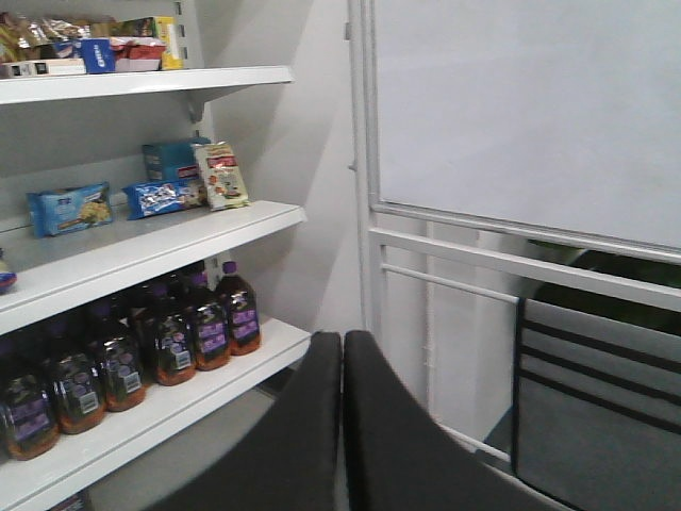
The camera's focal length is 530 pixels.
**Looking at this photo, what's the depth of the spot at (14, 236)?**
Around 1.060m

**What's the camera's distance to the spot at (474, 118)?**
Around 0.657m

**Compute the depth of the spot at (600, 393) in camera coordinates.**
Around 0.659m

**Which has more distance from the camera: the spot at (203, 278) or the spot at (93, 375)?**
The spot at (203, 278)

**Does the spot at (320, 159) sit beyond the 0.8m mark from the camera? Answer yes or no.**
Yes

**Compute the norm of the vector from the spot at (445, 369) to the spot at (600, 393).**
Around 0.566m

**The spot at (445, 369) is less than 0.8m from camera, true? Answer yes or no.**
No

**Please compute the straight-line distance between the spot at (474, 118) and the spot at (203, 278).**
Around 0.706m

